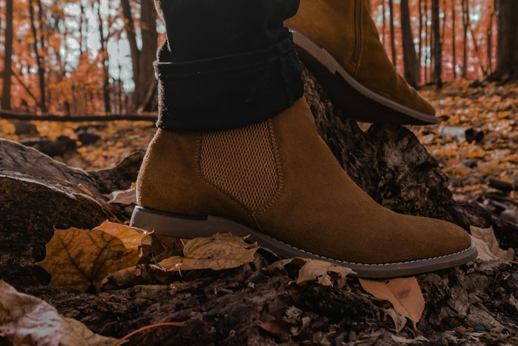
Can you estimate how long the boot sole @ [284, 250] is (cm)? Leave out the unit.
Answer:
29.6
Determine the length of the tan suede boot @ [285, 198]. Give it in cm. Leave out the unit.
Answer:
28.9
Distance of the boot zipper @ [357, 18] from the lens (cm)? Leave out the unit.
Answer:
70.5
